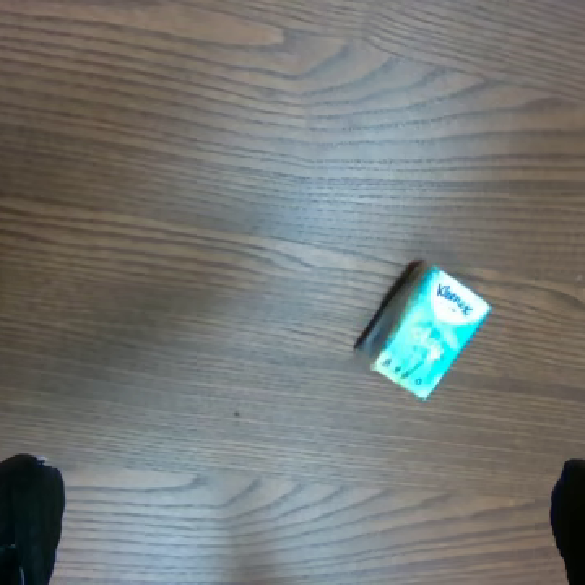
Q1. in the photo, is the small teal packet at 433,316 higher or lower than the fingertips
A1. higher

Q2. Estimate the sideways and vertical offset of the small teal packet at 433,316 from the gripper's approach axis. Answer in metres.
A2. right: 0.080, then down: 0.082

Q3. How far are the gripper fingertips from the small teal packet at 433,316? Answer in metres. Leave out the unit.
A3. 0.243

